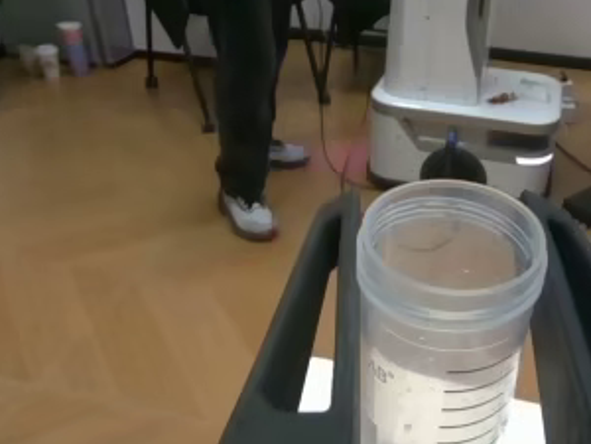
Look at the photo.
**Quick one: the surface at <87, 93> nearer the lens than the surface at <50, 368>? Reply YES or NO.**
NO

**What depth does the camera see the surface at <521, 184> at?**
About 1.83m from the camera.

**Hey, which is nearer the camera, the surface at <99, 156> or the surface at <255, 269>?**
the surface at <255, 269>

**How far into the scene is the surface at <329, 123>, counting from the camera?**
Looks like 2.46m.

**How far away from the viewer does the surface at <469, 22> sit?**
About 1.71m from the camera.

